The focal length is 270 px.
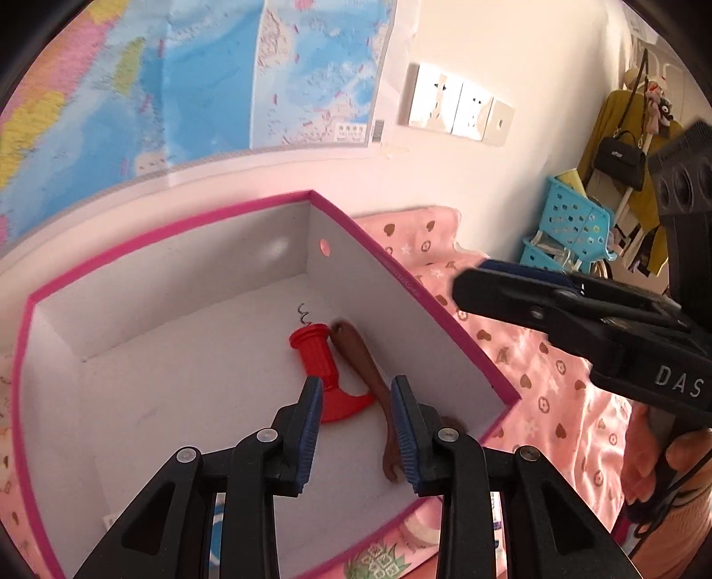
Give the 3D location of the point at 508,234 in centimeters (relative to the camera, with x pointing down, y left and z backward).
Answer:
(-21.1, -40.3, -62.7)

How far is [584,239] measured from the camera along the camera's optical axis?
1.764 feet

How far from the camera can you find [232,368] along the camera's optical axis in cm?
21.9

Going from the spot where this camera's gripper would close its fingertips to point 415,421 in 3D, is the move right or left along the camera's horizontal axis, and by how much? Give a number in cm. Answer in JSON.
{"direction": "right", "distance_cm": 1.9}

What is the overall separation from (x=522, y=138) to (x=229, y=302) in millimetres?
588

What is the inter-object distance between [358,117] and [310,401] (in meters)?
0.27

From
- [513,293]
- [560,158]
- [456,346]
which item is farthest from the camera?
[560,158]

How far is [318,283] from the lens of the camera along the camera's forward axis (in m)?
0.29

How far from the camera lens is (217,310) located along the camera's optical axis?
255mm

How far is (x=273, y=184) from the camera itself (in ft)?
0.79

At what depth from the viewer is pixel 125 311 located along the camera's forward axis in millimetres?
185

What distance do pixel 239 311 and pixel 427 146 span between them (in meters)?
0.31

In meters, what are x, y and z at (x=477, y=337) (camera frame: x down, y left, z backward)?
(0.027, -0.138, -0.293)

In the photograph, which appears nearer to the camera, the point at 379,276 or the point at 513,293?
the point at 513,293

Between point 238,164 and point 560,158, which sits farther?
point 560,158

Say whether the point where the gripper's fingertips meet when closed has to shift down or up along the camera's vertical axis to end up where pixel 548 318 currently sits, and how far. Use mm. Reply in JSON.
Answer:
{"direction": "up", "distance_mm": 33}

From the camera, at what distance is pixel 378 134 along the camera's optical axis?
259 mm

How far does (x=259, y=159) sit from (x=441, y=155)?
25.4 centimetres

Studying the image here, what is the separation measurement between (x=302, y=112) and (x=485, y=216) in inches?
17.51

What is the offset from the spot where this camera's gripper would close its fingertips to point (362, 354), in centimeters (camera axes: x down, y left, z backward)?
(-0.1, -0.4, -9.2)

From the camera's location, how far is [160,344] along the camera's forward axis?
0.22 metres

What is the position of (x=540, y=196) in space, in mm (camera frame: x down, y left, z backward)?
(-334, -525, -603)

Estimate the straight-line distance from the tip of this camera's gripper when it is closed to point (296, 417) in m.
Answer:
0.05

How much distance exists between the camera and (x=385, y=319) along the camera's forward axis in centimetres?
21.7

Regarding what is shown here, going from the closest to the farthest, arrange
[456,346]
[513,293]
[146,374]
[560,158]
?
[513,293]
[456,346]
[146,374]
[560,158]

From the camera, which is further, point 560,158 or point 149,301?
point 560,158

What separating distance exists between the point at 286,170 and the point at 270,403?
8.50 inches
